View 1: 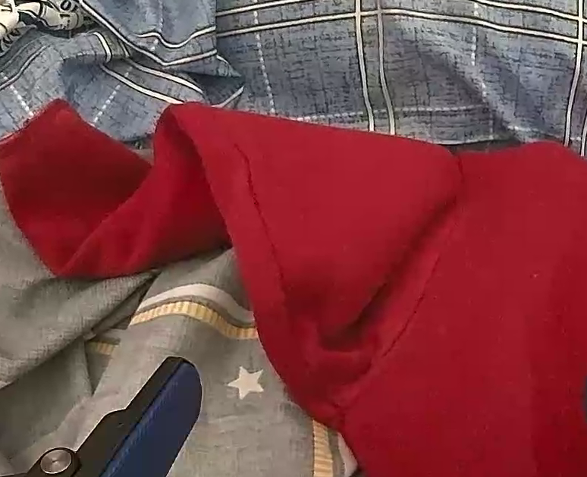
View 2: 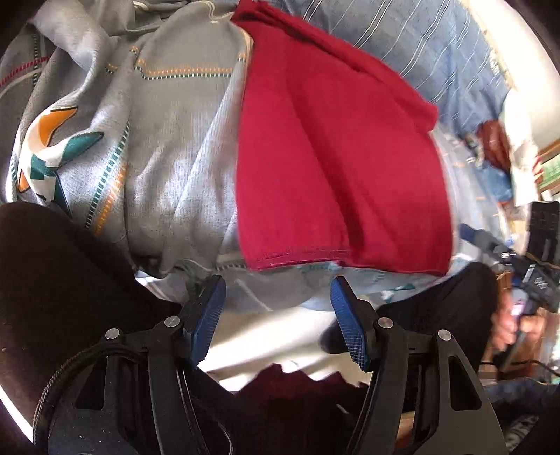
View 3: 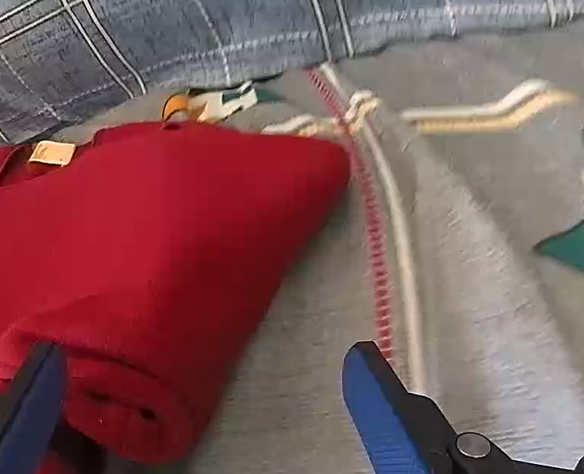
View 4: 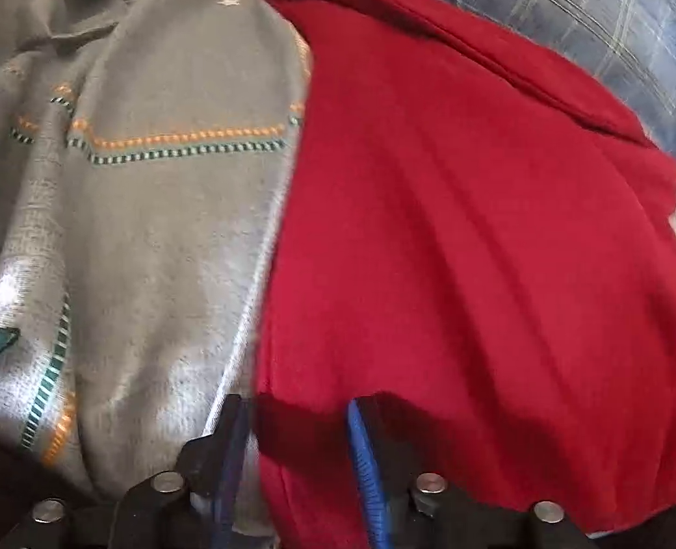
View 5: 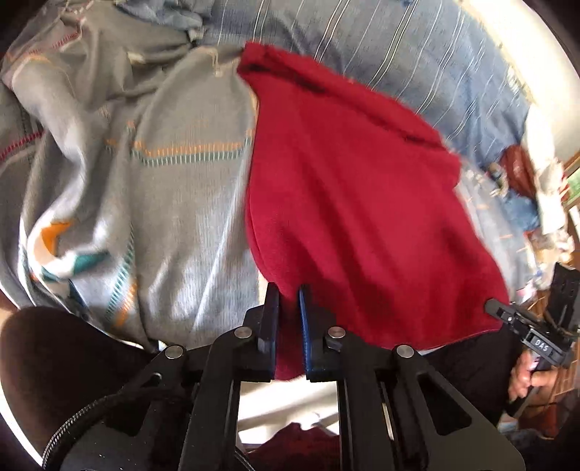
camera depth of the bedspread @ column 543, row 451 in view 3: 13.4 cm
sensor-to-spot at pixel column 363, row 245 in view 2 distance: 15.8 cm
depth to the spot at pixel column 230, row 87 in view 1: 33.0 cm
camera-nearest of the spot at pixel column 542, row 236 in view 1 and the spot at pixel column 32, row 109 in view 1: the spot at pixel column 542, row 236 in view 1
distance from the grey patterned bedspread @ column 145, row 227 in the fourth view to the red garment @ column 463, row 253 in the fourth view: 12.0 cm
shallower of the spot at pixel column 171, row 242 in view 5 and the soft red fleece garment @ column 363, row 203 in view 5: the spot at pixel column 171, row 242 in view 5
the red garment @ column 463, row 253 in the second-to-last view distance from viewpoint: 14.8 cm
